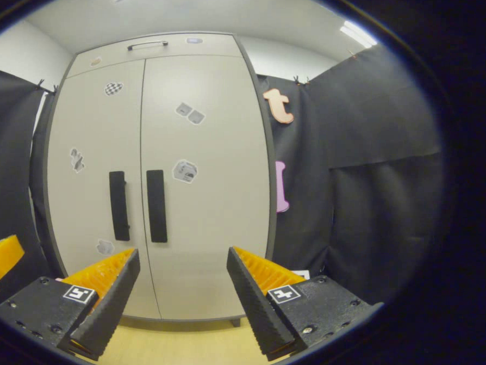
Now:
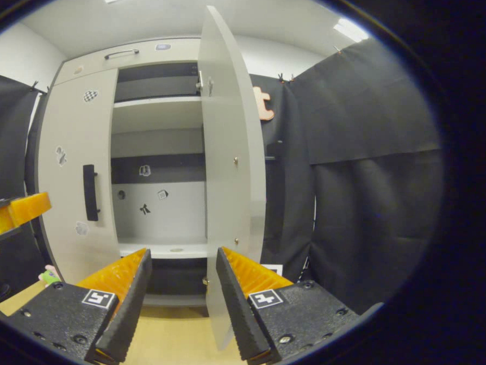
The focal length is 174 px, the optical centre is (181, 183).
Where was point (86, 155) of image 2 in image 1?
[110, 157]
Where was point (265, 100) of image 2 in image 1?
[284, 103]
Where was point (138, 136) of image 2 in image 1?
hidden
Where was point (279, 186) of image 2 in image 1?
[300, 191]
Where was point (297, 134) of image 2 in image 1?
[315, 138]
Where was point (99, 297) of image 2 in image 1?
on the gripper
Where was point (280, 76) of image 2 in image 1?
[296, 79]
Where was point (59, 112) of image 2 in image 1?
[74, 107]
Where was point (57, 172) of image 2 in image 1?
[72, 179]
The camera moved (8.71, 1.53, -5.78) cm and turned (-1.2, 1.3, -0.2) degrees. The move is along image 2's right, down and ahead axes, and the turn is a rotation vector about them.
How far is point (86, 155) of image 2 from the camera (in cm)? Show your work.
Same point in image 1: (110, 157)
Lens distortion: too large to triangulate
Depth by eye: about 38.3 cm
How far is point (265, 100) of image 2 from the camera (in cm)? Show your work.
Same point in image 1: (284, 103)
Lens distortion: too large to triangulate
Depth by eye: about 90.3 cm
